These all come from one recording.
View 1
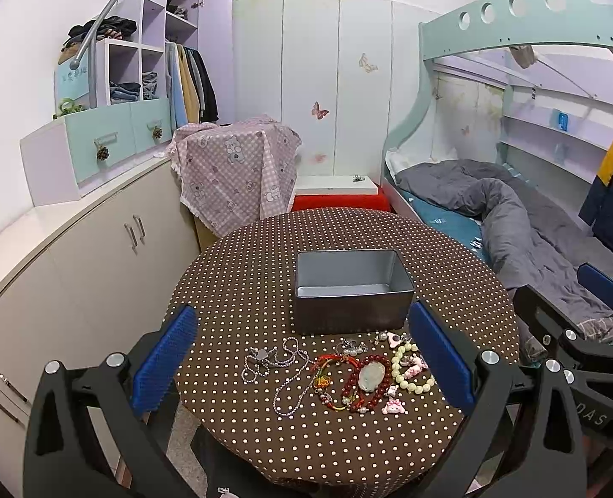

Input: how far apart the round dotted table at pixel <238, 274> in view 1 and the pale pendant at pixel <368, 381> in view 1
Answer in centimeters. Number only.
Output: 26.8
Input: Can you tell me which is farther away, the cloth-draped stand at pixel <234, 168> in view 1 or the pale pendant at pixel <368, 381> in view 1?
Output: cloth-draped stand
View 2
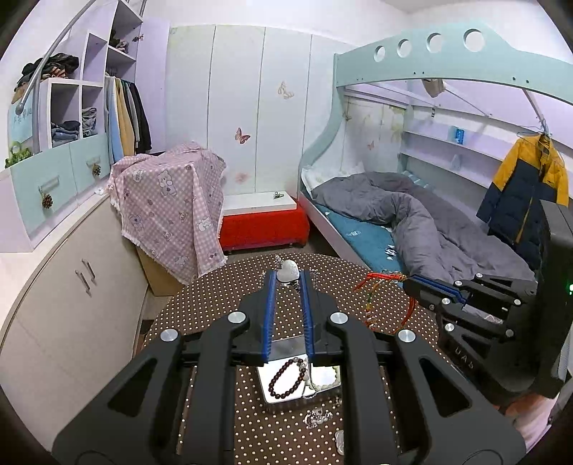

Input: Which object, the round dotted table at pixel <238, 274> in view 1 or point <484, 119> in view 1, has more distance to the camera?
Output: point <484, 119> in view 1
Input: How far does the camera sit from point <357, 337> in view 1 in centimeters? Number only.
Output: 31.4
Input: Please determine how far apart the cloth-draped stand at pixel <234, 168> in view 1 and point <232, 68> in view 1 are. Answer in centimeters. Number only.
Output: 86.8
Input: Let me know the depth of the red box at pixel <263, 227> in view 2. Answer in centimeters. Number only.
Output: 161.1
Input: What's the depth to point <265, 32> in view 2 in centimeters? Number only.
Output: 124.9
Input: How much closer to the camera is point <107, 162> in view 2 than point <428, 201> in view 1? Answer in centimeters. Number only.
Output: 50.0
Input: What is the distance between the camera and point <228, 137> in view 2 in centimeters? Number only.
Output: 158.9
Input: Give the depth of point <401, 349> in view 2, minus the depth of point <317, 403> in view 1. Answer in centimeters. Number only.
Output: -17.7
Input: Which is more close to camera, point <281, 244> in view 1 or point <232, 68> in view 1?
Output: point <281, 244> in view 1
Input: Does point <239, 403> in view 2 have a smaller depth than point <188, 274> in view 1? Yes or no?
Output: Yes
